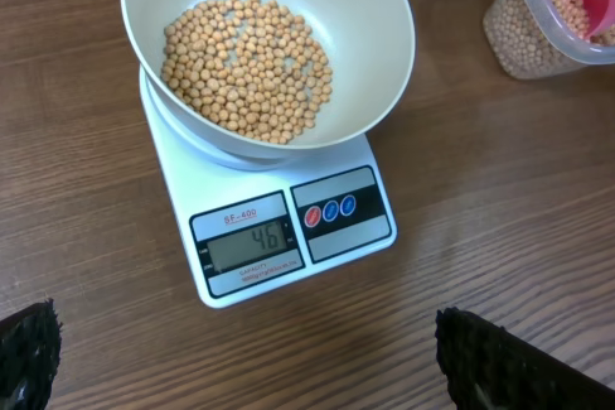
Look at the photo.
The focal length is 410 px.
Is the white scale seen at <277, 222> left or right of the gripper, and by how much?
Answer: From here, 1.4 centimetres to the right.
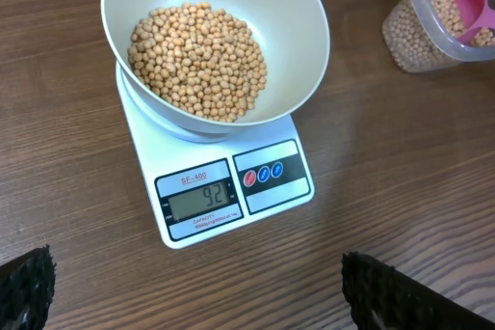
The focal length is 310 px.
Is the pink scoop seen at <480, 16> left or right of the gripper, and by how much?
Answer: From here, 28.3 centimetres to the right.
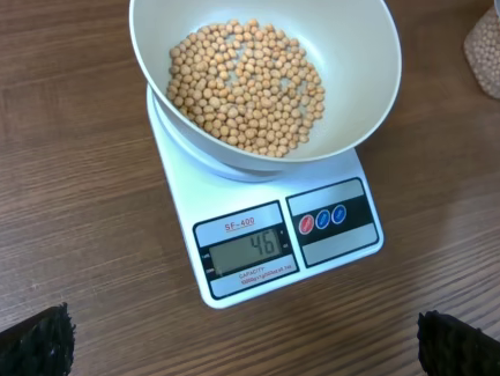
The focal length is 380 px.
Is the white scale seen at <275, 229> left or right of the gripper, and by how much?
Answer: From here, 1.5 centimetres to the right.
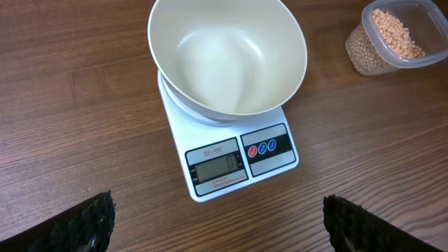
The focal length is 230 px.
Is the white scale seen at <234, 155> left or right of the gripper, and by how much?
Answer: From here, 1.2 centimetres to the right.
